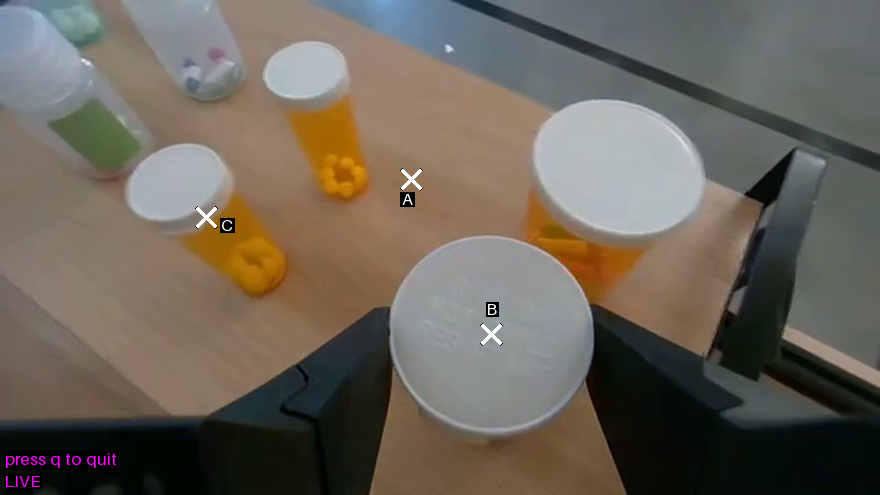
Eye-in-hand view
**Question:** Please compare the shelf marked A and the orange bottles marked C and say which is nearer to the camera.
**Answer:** the orange bottles

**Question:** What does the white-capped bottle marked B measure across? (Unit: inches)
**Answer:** ~1.7 inches

